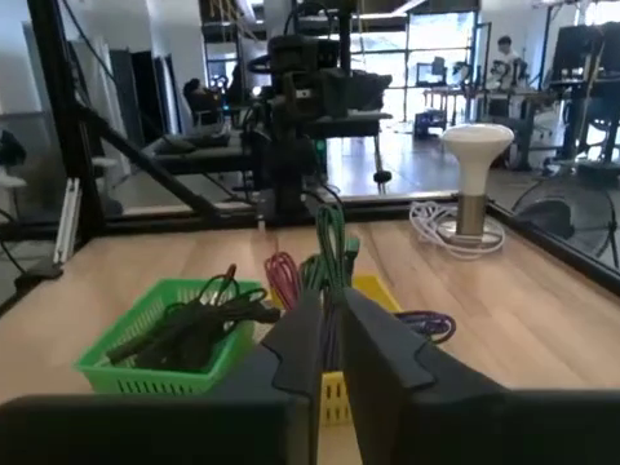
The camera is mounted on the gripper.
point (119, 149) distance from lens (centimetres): 69.2
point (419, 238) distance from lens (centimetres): 67.4
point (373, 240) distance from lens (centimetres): 67.5
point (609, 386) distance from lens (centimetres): 35.0
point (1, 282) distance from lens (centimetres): 57.6
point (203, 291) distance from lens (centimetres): 39.5
